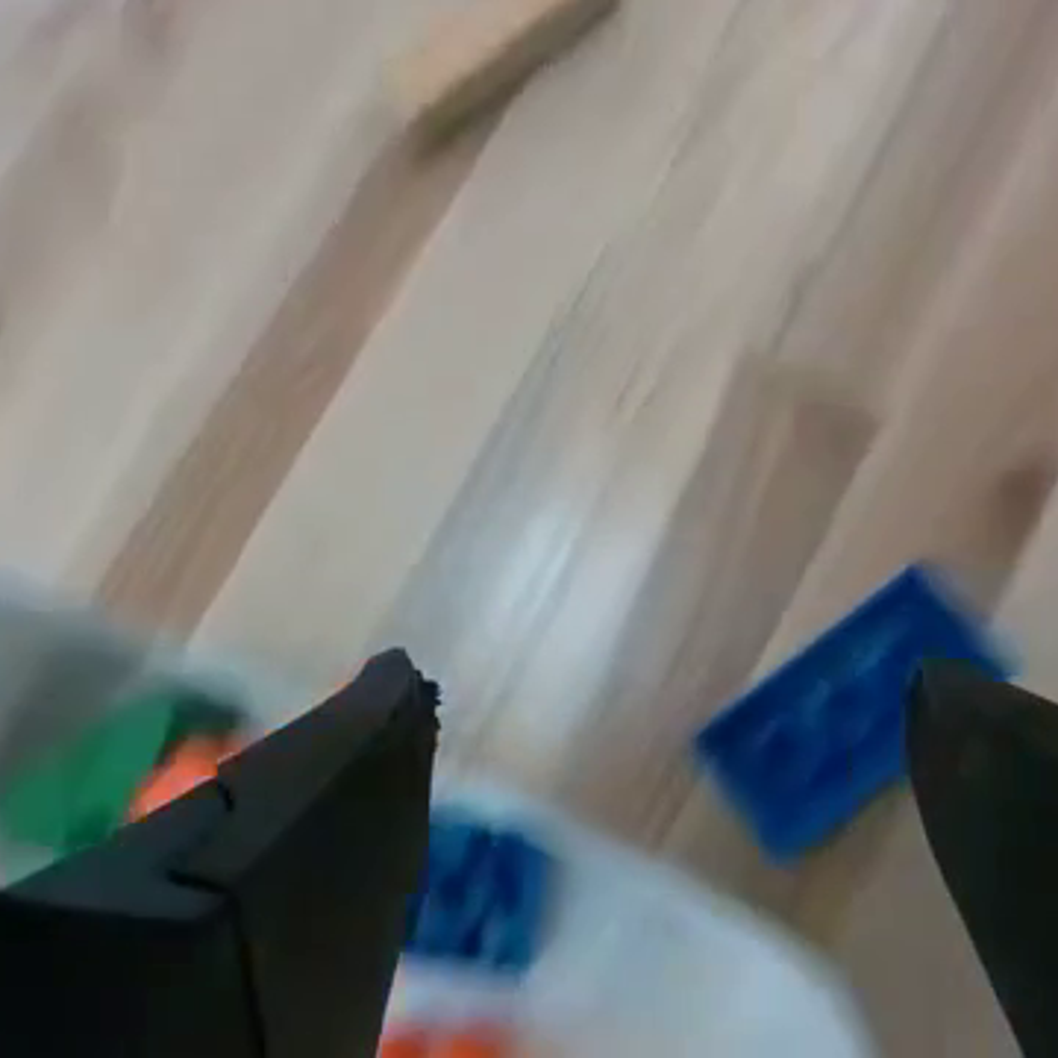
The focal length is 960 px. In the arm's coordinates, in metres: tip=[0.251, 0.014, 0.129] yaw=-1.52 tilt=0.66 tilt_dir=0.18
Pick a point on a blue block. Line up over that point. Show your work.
Blue block: at (839, 706)
Where the gripper would land: (676, 775)
Offset right in the image ~ 0.036 m
Offset up in the image ~ 0.012 m
Image right, in the arm's axes = (cos(yaw), sin(yaw)) = (cos(-1.52), sin(-1.52)) = (0.051, -0.999)
Image up, in the arm's axes = (-sin(yaw), cos(yaw)) = (0.999, 0.051)
Move = offset right * image right + offset up * image up = 0.036 * (0.051, -0.999) + 0.012 * (0.999, 0.051) = (0.014, -0.035) m
New position = tip + move = (0.251, 0.014) + (0.014, -0.035) = (0.265, -0.021) m
Distance to move = sqrt(0.014**2 + (-0.035)**2) = 0.038 m
Lined up already (within 0.02 m)? 0.038 >= 0.02, so no
